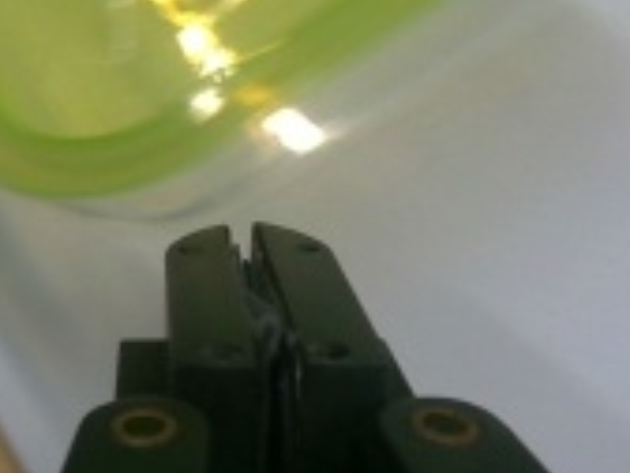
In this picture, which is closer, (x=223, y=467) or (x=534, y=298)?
(x=223, y=467)

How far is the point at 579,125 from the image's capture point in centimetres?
14.5

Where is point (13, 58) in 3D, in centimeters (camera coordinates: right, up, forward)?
(-5.9, 3.5, 15.3)

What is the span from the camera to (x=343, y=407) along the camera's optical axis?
0.078m

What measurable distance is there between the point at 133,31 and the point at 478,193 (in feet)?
0.231

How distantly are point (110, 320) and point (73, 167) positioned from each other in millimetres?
30

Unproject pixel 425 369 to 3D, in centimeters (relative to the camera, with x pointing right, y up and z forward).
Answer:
(1.6, -2.1, 13.1)

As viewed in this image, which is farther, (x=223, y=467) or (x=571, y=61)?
(x=571, y=61)

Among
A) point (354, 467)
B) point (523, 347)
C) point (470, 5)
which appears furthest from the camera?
point (470, 5)

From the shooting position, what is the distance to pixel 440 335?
0.133 metres

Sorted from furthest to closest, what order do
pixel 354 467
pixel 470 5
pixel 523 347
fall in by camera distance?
pixel 470 5
pixel 523 347
pixel 354 467

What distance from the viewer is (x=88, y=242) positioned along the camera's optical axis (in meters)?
0.139

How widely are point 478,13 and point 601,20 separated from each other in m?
0.020

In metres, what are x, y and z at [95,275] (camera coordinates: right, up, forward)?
(-0.038, -0.007, 0.137)

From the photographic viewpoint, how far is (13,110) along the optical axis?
146 millimetres

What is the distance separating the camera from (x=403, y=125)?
0.145 metres

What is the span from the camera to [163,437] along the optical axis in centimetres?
7.0

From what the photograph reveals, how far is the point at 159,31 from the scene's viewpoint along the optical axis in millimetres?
154

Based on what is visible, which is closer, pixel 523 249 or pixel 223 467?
pixel 223 467

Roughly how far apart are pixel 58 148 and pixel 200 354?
77mm

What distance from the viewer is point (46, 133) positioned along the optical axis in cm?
14.3

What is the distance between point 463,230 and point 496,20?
0.040 meters
